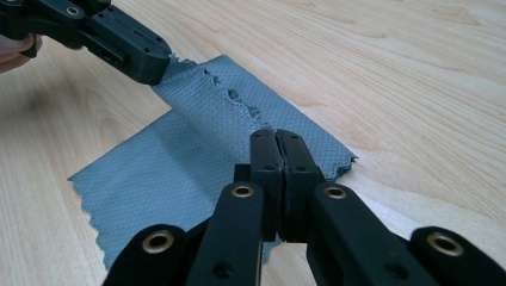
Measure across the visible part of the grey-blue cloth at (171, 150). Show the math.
Real span ≈ 15.0 cm
Endpoints: (76, 189), (288, 104)
Apparent span = sqrt((288 - 76)^2 + (189 - 104)^2) = 228 px
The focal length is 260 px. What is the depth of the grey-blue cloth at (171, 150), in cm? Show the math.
Distance from the camera = focal length * real span / apparent span = 260 * 15.0 / 228 = 17.1 cm
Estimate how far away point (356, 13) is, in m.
0.244
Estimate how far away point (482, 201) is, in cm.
13.6
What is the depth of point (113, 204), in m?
0.159
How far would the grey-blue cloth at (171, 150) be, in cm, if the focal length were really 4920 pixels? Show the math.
Distance from the camera = focal length * real span / apparent span = 4920 * 15.0 / 228 = 323.7 cm
